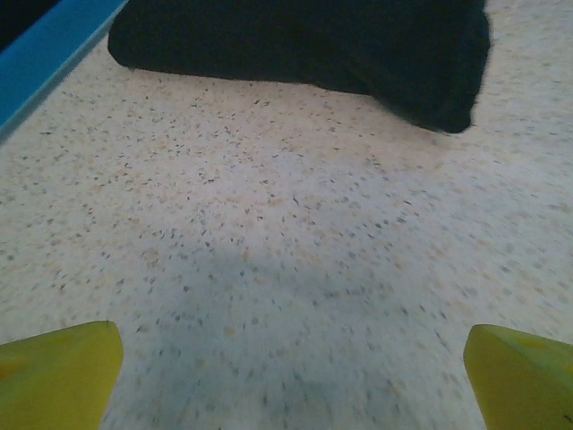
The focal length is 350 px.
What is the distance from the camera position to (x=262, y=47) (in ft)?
0.679

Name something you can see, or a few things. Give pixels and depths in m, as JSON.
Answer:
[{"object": "blue rail", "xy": [49, 49], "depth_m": 0.266}]

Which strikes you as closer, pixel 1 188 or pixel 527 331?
pixel 527 331

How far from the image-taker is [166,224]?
18.2cm

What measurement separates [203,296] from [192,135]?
100 millimetres

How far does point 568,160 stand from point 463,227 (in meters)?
0.080

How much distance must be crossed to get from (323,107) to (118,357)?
17.7cm

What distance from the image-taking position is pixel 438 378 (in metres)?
0.144

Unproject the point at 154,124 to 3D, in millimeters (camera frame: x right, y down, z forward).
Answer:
(-82, -56, 215)

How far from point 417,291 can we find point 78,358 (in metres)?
0.137

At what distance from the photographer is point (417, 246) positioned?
17.2 cm

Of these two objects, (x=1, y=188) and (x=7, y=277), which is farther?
(x=1, y=188)

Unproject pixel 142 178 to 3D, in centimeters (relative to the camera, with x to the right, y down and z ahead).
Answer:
(-8.1, -2.0, 19.6)

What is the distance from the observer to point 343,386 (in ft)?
0.471

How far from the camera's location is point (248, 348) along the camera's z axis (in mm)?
152

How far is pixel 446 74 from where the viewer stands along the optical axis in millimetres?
179

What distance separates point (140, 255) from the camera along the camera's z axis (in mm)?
174

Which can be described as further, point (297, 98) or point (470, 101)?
point (297, 98)
